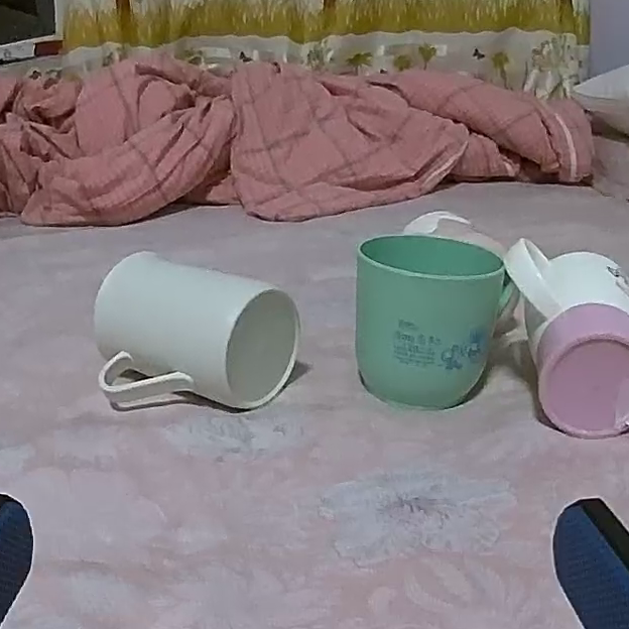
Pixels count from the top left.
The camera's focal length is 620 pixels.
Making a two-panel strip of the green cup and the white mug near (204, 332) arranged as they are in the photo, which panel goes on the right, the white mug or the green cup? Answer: the green cup
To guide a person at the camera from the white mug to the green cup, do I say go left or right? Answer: right
